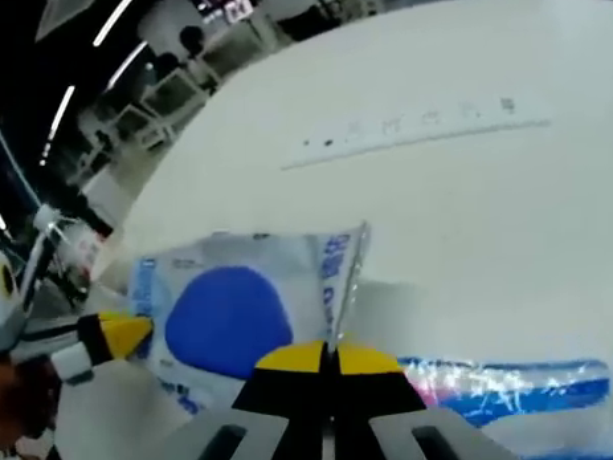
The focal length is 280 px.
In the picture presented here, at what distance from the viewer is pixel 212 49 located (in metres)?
1.61

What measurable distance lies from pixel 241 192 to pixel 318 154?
10.5cm

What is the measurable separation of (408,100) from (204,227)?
286 mm

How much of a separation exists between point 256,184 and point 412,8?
0.64 m

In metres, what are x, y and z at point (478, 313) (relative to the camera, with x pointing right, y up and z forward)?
(0.098, -0.050, 0.135)

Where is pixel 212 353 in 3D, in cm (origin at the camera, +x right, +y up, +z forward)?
(-5.7, -7.4, 15.0)

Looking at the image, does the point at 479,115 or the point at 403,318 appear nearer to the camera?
the point at 403,318

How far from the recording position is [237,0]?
228.5cm

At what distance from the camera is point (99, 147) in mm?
3840

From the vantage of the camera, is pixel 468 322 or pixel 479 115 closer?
pixel 468 322

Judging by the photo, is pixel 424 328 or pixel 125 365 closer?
pixel 424 328

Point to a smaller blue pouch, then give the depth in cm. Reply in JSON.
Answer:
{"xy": [524, 406], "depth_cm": 8.4}

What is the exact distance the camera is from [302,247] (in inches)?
6.16

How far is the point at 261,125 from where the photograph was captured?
428mm

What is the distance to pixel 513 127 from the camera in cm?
18.7

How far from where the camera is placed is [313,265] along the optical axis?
0.486 feet

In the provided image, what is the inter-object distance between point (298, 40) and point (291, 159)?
2489 millimetres

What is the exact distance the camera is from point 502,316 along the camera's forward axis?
125 millimetres
